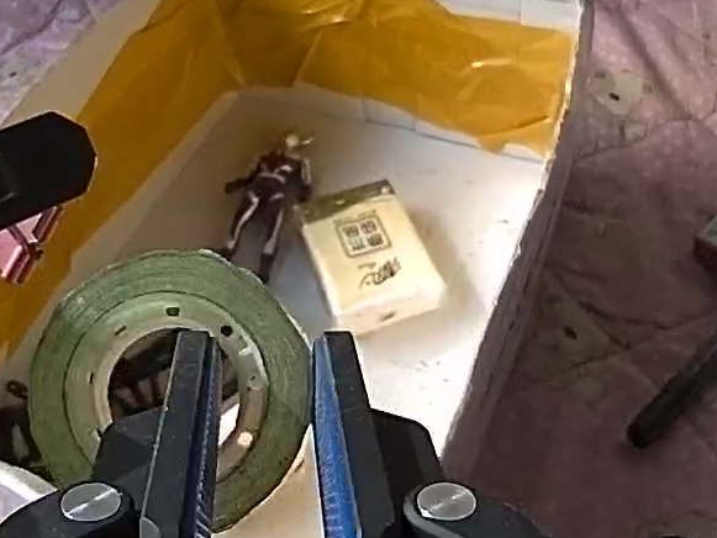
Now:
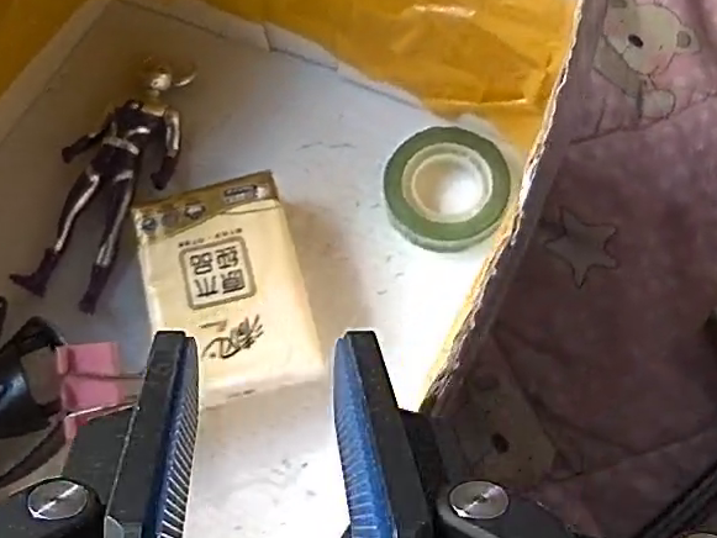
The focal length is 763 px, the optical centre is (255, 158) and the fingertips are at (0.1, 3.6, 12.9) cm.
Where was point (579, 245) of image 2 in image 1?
[596, 214]
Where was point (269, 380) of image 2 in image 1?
[408, 299]
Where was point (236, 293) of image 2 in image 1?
[378, 246]
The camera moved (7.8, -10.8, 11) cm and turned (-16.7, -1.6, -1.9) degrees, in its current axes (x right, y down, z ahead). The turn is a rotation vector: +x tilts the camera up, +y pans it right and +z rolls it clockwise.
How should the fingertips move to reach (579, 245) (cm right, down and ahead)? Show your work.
Same point in image 1: (596, 214)
Lens distortion: large, but it mostly cancels out here
With the camera's turn undone = (596, 214) rotated by (16.7, 1.6, 1.9) degrees = (631, 0)
Shift in y = 0 − 245 = -245 px
Pixels from centre = 0 − 158 = -158 px
Depth = (focal length × move down − pixels from centre × move ahead) / shift = (763 × (-10.8) − (-158) × 11) / (-245) = (-8240.4 − (-1738)) / (-245) = -6502.4 / (-245) = 26.5 cm
Right of the camera ≈ 12.1 cm
Down from the camera ≈ 3.3 cm
Offset = (right, down, depth) − fingertips = (12.1, 3.3, 26.5) − (0.1, 3.6, 12.9) = (12.0, -0.3, 13.6) cm
Between the fingers? no
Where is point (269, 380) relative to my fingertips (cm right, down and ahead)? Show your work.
Same point in image 1: (408, 299)
Lens distortion: small
With the camera's turn undone = (408, 299) rotated by (16.7, 1.6, 1.9) degrees = (427, 80)
Shift in y = 80 − 380 = -300 px
Pixels from centre = 80 − 158 = -78 px
Depth = (focal length × move down − pixels from centre × move ahead) / shift = (763 × (-10.8) − (-78) × 11) / (-300) = (-8240.4 − (-858)) / (-300) = -7382.4 / (-300) = 24.6 cm
Right of the camera ≈ 0.5 cm
Down from the camera ≈ 7.4 cm
Offset = (right, down, depth) − fingertips = (0.5, 7.4, 24.6) − (0.1, 3.6, 12.9) = (0.4, 3.8, 11.7) cm
Between the fingers? no
